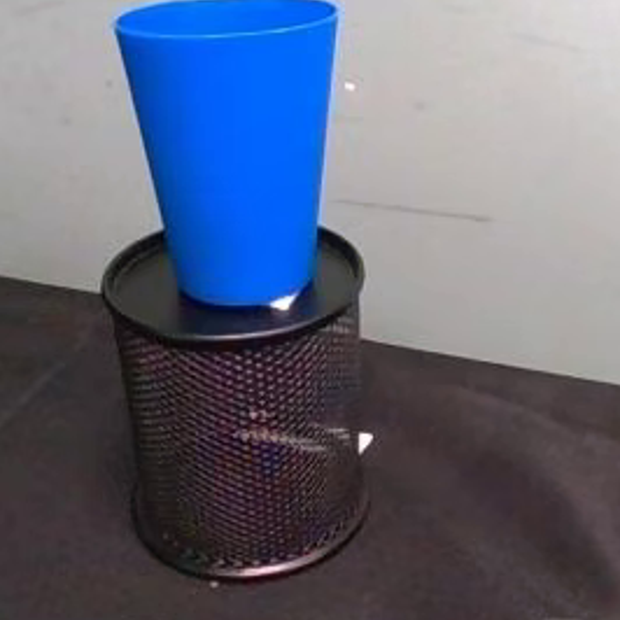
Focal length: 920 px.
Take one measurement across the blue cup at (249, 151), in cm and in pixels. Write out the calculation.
Real span ≈ 5.0 cm
Edges: (145, 151), (322, 151)
Span in the image = 322 − 145 = 177 px
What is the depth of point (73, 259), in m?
0.867
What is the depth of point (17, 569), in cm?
32.1
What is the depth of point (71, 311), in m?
0.478
